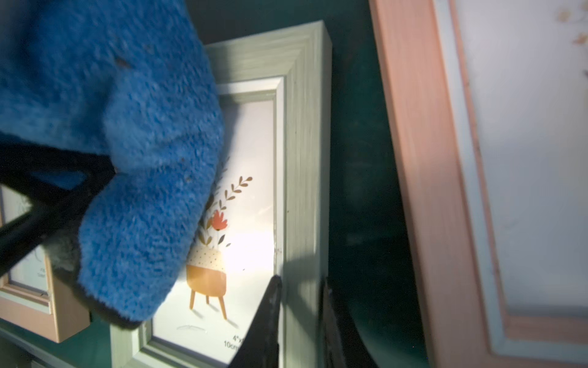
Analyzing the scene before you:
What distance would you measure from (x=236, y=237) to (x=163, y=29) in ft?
0.303

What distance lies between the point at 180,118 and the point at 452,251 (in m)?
0.117

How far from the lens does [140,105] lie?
0.265 feet

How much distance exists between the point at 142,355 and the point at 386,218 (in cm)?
17.8

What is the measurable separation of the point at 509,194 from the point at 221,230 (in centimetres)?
12.8

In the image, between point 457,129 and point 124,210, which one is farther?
point 124,210

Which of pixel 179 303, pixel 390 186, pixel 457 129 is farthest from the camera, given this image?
pixel 179 303

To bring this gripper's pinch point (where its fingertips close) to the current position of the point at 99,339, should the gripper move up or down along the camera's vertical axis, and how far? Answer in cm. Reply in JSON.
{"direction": "down", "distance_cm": 8.1}

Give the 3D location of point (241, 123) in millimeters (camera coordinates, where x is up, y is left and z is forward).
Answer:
(27, 27, 108)

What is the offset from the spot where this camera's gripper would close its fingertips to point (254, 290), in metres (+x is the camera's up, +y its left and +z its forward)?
(-0.006, 0.021, 0.017)

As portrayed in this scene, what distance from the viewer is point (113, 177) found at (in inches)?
4.11

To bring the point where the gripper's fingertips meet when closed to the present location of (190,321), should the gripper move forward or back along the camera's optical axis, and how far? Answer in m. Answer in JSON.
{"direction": "forward", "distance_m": 0.036}

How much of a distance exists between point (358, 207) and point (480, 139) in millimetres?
51

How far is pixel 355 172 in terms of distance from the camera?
9.7 cm

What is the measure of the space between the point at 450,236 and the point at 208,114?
0.359 feet

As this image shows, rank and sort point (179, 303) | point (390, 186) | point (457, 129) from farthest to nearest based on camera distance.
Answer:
1. point (179, 303)
2. point (390, 186)
3. point (457, 129)

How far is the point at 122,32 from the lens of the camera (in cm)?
7.3

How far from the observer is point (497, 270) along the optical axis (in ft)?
0.242

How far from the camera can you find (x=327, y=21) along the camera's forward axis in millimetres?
97

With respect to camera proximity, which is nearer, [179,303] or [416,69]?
[416,69]

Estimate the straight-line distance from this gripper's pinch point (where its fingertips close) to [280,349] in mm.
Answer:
24

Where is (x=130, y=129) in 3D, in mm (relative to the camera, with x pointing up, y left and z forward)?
(18, 67, 84)

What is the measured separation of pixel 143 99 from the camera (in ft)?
0.263

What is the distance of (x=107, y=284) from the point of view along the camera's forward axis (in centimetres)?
9.3

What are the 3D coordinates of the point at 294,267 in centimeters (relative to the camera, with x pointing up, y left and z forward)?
(-3.7, -0.1, 9.1)

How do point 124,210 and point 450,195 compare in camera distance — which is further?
point 124,210

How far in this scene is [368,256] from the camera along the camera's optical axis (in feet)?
0.317
